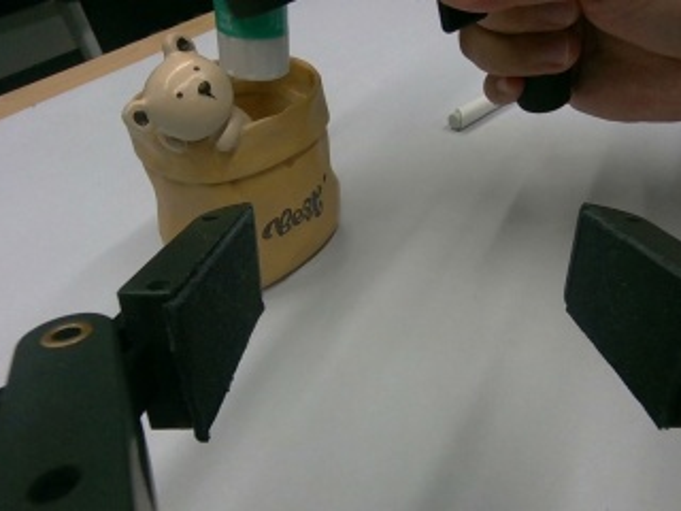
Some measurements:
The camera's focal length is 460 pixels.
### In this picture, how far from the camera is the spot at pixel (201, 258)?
approx. 3.3 inches

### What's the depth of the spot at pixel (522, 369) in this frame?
approx. 6.8 inches

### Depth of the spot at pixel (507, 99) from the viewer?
approx. 8.0 inches

